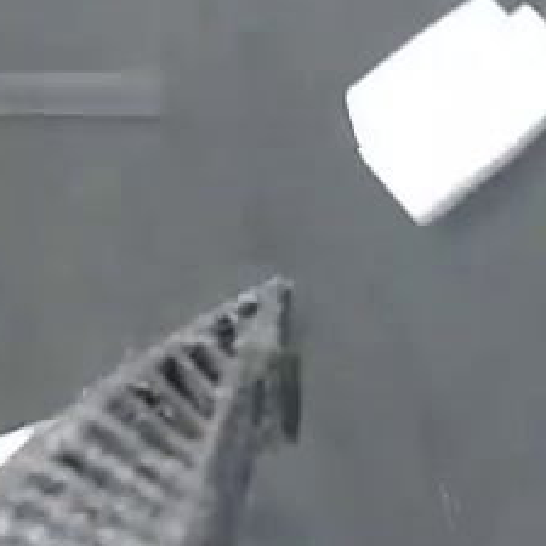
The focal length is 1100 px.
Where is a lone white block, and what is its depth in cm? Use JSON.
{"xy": [455, 103], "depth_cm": 29.0}
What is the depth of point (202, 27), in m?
0.307
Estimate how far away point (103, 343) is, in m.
0.291
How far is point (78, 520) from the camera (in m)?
0.089
